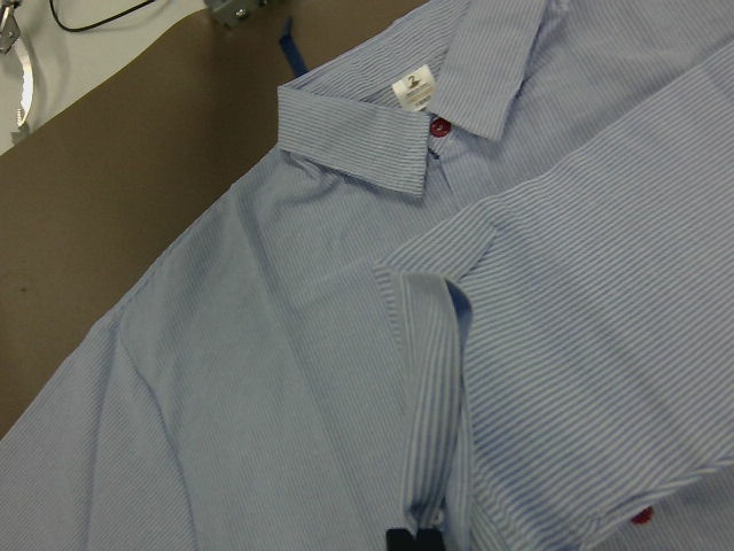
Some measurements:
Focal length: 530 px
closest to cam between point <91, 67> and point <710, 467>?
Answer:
Looks like point <710, 467>.
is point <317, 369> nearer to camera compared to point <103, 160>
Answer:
Yes.
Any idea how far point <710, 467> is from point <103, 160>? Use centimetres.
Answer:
I'd say 42.7 centimetres.
